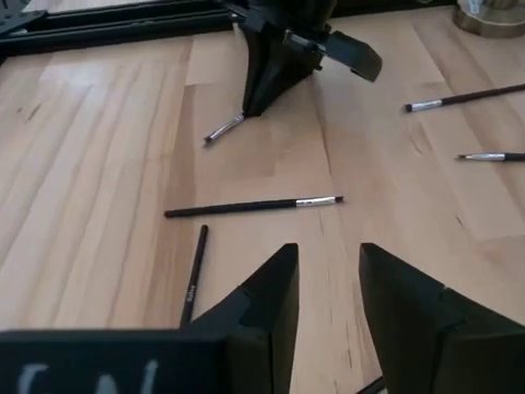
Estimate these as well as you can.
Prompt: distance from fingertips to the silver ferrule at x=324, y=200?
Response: 6.7 in

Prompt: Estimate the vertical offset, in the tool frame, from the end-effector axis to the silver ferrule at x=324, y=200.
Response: down by 1.6 in

